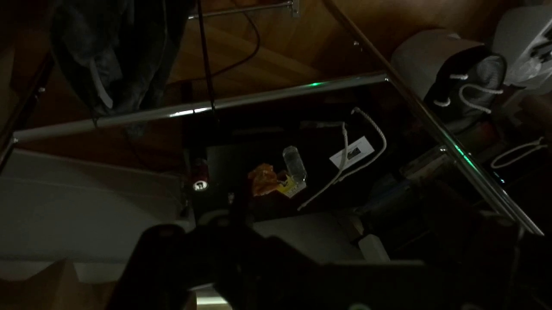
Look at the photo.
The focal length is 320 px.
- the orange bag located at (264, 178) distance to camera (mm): 1250
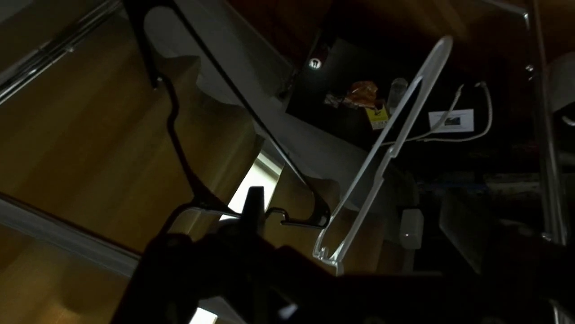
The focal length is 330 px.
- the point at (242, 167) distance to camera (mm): 1438
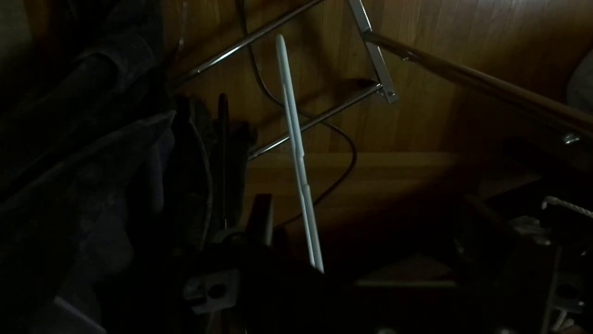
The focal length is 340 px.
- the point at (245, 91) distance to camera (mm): 936
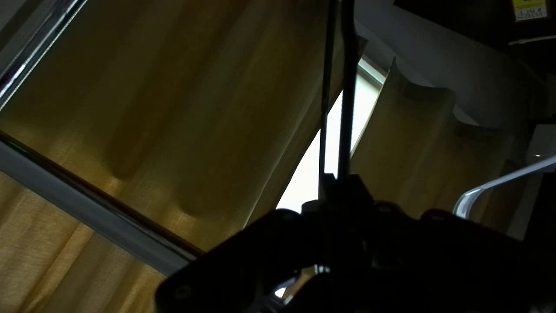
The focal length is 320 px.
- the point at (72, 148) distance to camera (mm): 881
